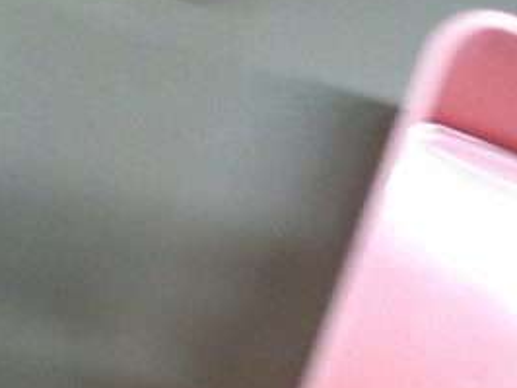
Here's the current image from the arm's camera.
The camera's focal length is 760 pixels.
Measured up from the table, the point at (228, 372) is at 0 millimetres.
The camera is 277 millimetres above the table.
